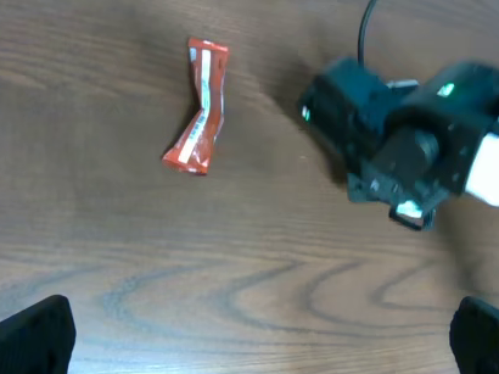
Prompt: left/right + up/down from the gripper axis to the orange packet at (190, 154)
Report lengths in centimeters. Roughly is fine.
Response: Left by 8 centimeters and down by 9 centimeters.

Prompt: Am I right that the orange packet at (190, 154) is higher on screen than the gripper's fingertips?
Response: Yes.

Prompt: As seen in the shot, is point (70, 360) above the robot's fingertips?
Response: No.

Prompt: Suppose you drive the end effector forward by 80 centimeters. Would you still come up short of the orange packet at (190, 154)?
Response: No.

